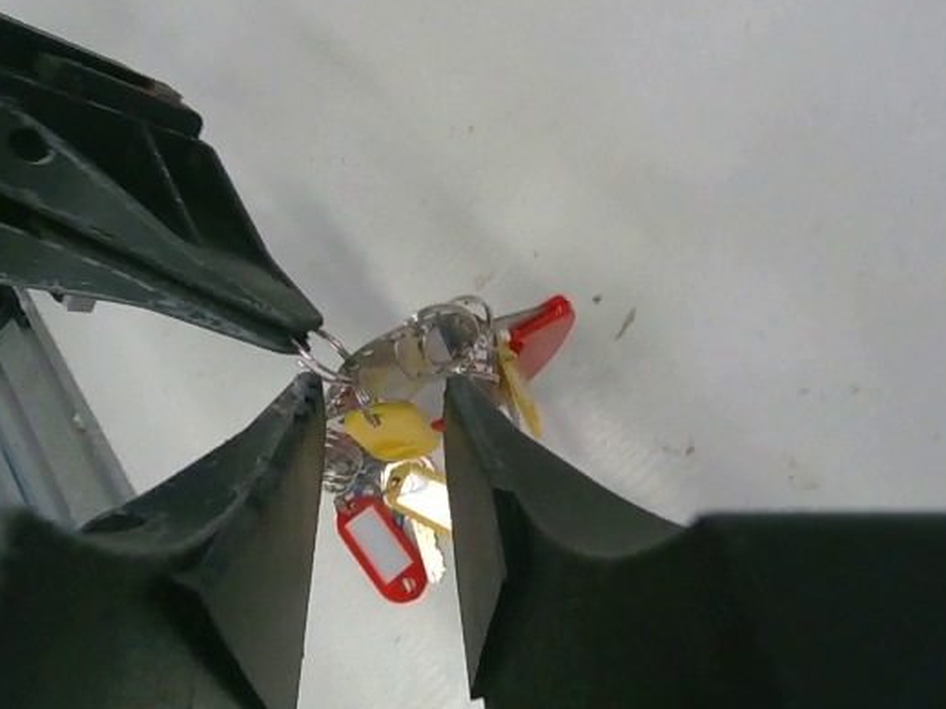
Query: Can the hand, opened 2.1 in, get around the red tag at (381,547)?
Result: yep
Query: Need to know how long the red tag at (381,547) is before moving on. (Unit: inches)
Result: 1.9 in
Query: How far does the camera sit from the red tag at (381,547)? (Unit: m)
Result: 0.306 m
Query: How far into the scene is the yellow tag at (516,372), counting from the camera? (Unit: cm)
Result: 21.2 cm
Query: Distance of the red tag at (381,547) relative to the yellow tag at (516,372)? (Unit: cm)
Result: 13.3 cm
